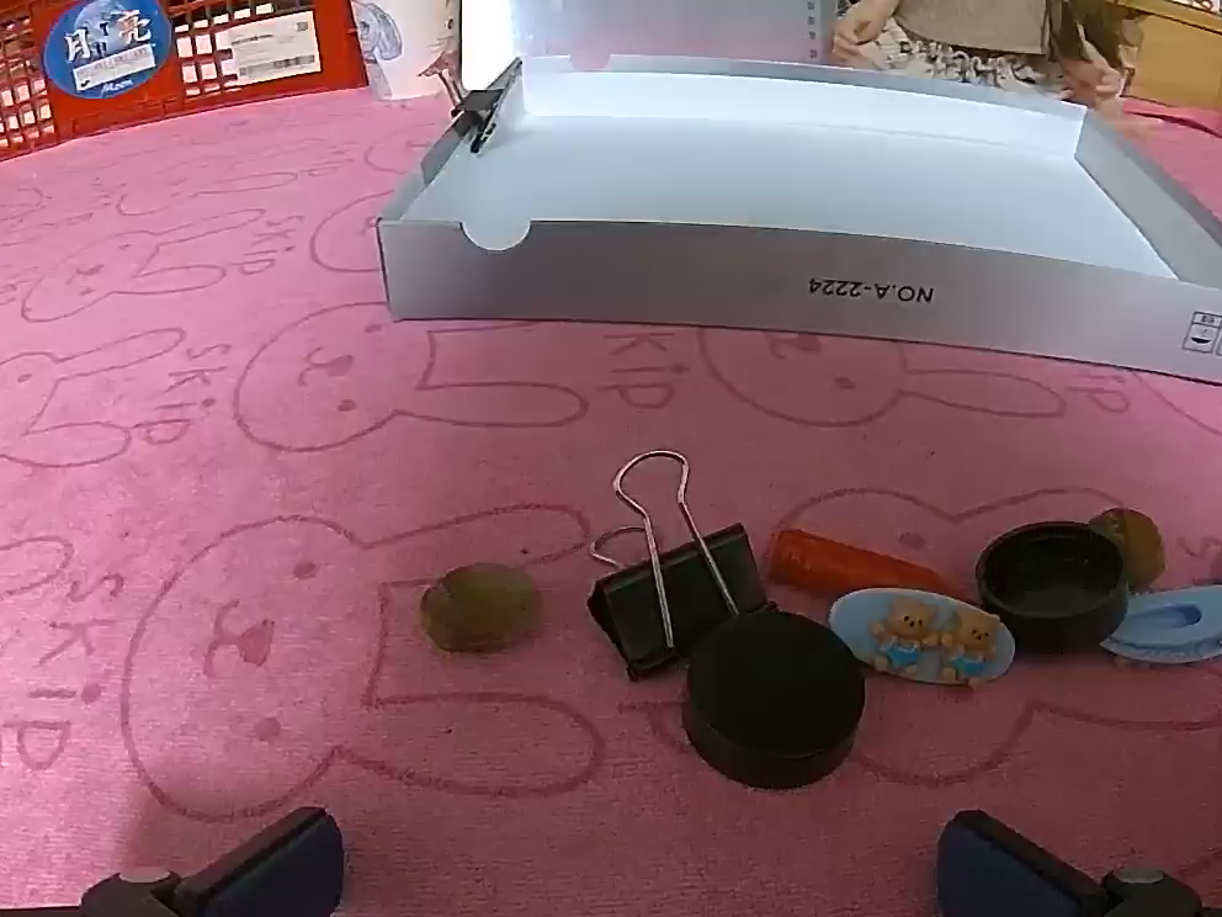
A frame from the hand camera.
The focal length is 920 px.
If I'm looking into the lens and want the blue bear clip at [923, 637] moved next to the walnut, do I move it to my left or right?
Right.

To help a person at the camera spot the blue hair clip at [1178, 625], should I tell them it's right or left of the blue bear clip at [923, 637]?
Right.

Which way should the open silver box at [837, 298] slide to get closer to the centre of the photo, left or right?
Left.

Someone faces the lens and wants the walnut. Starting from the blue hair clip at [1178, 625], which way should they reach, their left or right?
Right.

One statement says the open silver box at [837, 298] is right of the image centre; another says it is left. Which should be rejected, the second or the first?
The second.

